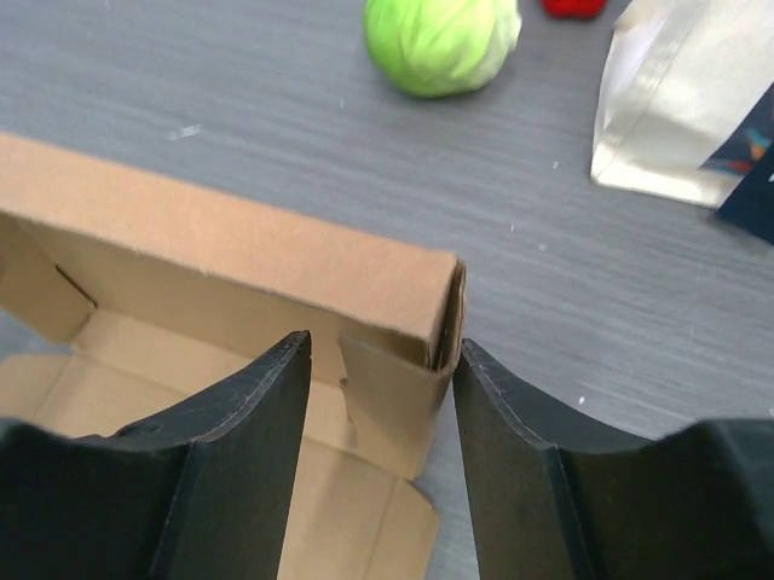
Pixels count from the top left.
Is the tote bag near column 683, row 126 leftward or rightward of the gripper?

Easy: right.

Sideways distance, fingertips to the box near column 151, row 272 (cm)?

Should be 9.7 centimetres left.

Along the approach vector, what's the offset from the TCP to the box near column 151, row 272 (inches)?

It's 2.0 inches.

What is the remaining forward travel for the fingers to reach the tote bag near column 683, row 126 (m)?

About 0.143 metres, forward only.

